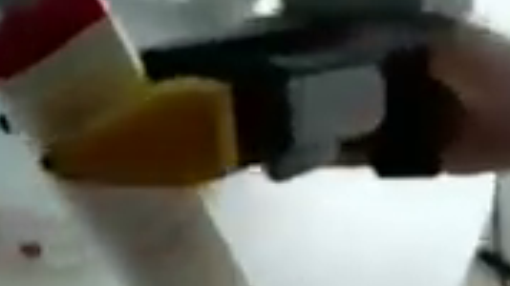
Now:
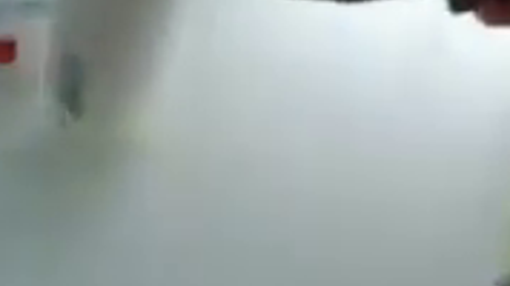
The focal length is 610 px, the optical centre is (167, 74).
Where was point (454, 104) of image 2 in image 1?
out of view
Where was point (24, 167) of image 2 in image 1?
out of view
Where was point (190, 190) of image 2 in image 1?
out of view
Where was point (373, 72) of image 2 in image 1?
out of view
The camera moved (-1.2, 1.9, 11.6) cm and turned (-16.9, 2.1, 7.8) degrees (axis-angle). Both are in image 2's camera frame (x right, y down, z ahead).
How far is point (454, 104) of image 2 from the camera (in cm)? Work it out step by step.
In image 1: out of view, so can't triangulate
Estimated depth ≈ 35.8 cm
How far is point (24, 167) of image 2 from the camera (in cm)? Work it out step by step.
In image 1: out of view, so can't triangulate
Estimated depth ≈ 24.7 cm
